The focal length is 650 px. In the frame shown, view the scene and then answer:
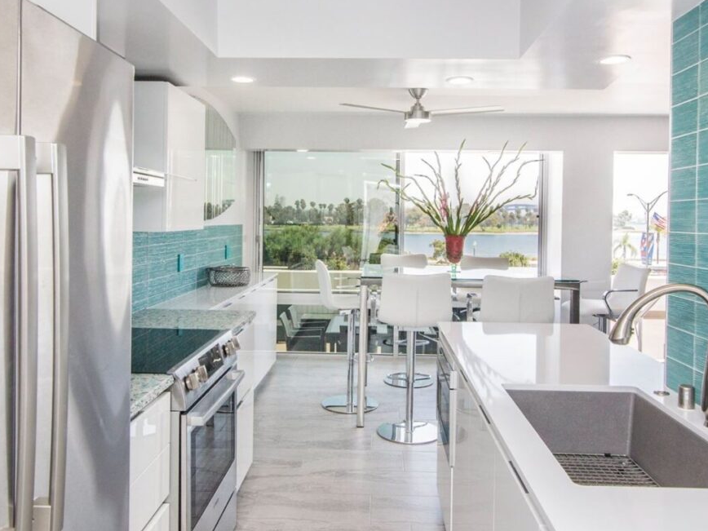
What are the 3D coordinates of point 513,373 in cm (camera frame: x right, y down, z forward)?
(53, 36, 224)

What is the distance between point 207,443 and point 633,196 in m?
5.44

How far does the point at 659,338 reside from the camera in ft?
22.8

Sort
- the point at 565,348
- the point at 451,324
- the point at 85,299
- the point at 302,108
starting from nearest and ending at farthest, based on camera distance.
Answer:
the point at 85,299 < the point at 565,348 < the point at 451,324 < the point at 302,108

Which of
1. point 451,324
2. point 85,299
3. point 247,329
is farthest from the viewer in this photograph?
point 247,329

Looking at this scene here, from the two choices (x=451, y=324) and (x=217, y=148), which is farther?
(x=217, y=148)

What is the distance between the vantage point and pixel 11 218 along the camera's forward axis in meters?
0.95

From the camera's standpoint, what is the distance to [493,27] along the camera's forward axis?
2828 mm

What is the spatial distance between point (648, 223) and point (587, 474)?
5298mm

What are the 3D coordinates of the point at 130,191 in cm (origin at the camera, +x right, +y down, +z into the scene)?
(-55, -19, 159)

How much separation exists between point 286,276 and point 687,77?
484cm

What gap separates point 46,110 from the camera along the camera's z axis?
1147 millimetres

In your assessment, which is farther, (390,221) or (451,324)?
(390,221)

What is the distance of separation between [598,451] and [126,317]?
4.82 feet

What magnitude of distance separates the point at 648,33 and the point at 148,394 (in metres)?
2.16

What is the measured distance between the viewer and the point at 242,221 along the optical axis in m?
6.17

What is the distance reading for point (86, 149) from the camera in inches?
51.4

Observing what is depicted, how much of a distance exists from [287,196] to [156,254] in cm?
266

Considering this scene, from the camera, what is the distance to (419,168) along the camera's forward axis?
21.2 feet

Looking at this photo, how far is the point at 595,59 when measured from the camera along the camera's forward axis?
113 inches

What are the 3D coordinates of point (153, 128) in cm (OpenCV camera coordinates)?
(-99, -68, 317)

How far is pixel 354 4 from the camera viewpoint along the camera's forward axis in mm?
2815

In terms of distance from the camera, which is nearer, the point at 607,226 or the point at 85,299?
the point at 85,299
